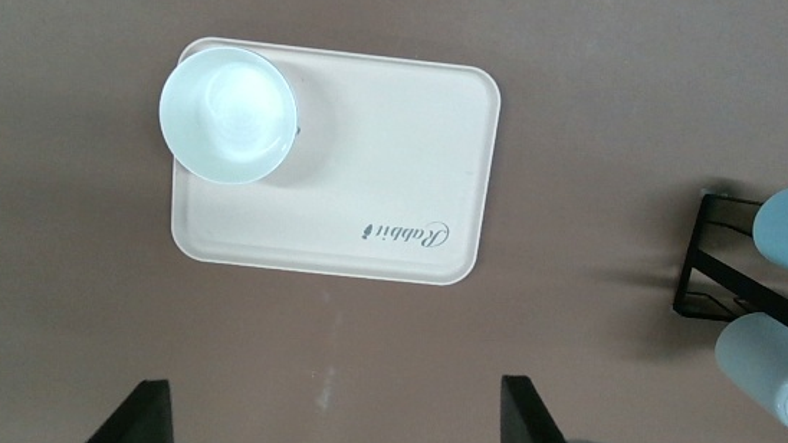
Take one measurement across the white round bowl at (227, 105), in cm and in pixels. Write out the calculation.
Physical size ≈ 12.0 cm
Edge pixels: (228, 46), (228, 183)
Apparent size = 183 - 46 = 137 px
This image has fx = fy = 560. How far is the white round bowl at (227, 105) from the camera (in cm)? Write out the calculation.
Distance = focal length · physical size / apparent size = 560 · 12.0 / 137 = 49.1 cm
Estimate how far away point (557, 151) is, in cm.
55.1
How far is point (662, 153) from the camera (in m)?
0.553
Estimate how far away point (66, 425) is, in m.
0.609
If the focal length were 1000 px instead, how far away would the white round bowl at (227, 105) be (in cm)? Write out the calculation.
Distance = focal length · physical size / apparent size = 1000 · 12.0 / 137 = 87.6 cm
